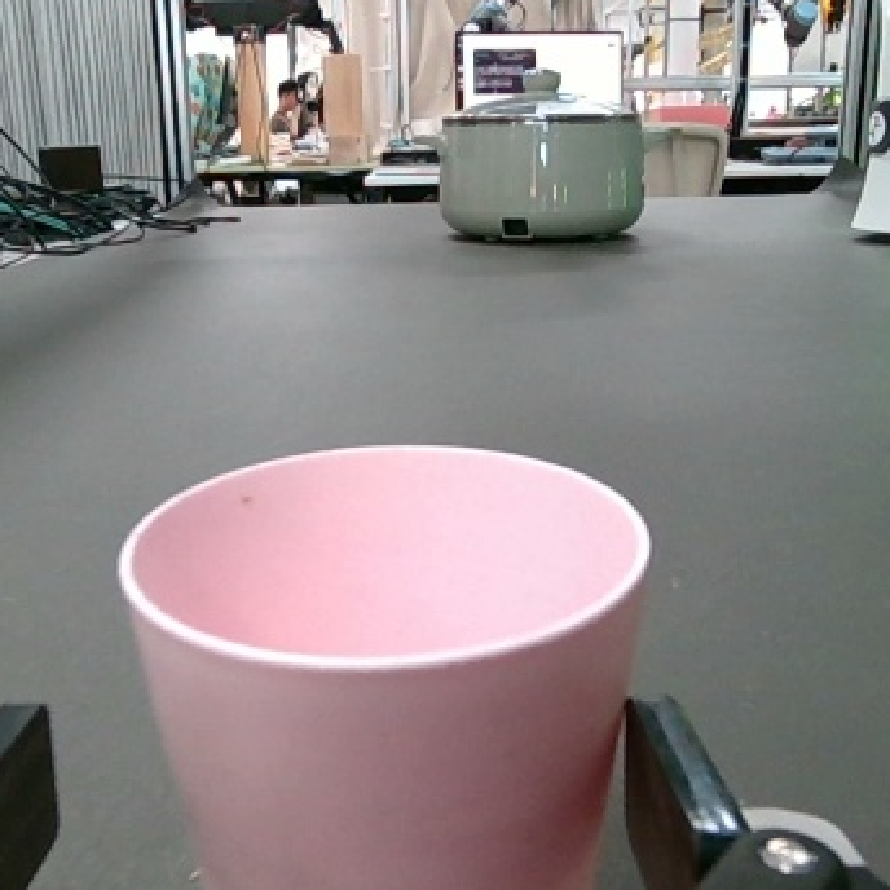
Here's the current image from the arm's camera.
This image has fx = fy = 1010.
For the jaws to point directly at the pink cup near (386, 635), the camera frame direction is up.
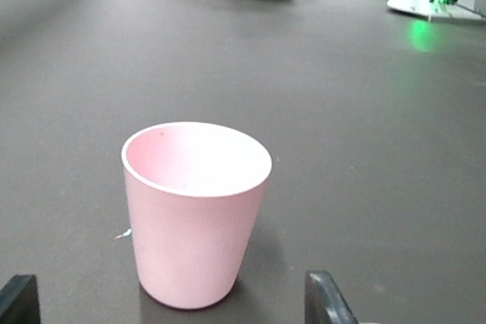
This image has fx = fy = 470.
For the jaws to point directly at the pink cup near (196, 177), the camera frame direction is up.
